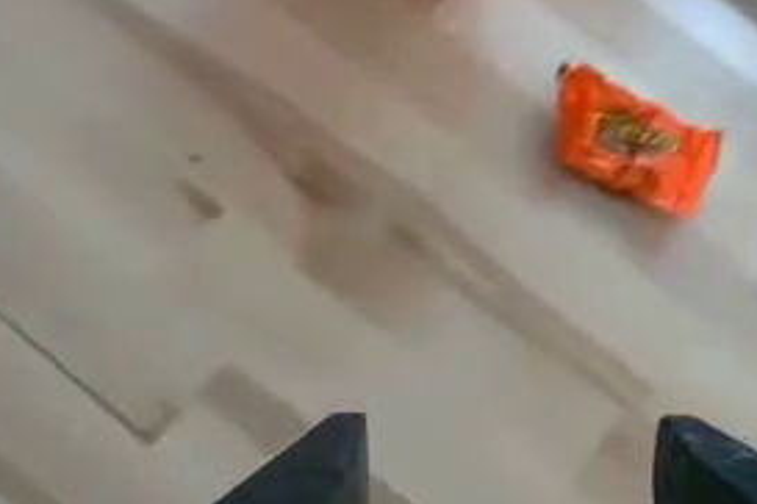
How far away from the viewer does the orange-wrapped candy near (636, 150) sit? Round it. Reply in plain English.
Answer: Around 39 cm.
Tell me how long the orange-wrapped candy near (636, 150) is, end to end. Round it. Reply in plain English.
Answer: Somewhere around 7 cm.
